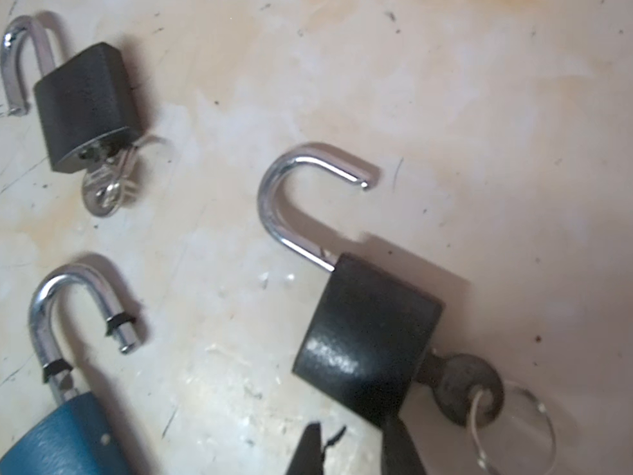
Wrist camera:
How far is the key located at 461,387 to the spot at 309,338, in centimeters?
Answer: 3.8 cm.
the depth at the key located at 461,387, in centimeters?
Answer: 10.5 cm.
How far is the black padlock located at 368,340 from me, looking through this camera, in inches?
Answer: 4.1 in.
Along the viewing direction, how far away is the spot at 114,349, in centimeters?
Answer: 14.7 cm.
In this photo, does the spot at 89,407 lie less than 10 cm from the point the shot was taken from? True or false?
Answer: False.
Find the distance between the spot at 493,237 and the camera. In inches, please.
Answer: 4.1 in.
